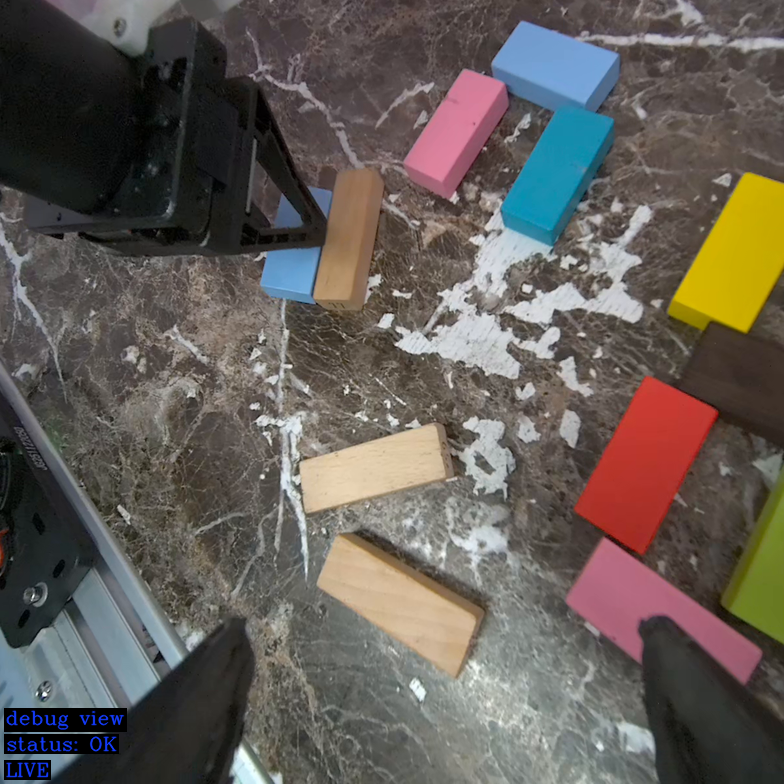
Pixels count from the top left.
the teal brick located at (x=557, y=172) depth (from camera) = 21.3 cm
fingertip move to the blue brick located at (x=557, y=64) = Right: 5.6 cm / up: 12.8 cm / forward: 21.0 cm
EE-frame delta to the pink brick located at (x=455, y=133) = Right: 0.4 cm / up: 9.9 cm / forward: 20.7 cm
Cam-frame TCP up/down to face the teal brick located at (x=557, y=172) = Up
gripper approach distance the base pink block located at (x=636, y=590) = 5.5 cm
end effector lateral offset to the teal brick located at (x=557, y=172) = Right: 5.3 cm
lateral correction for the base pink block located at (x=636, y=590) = Right: 7.1 cm
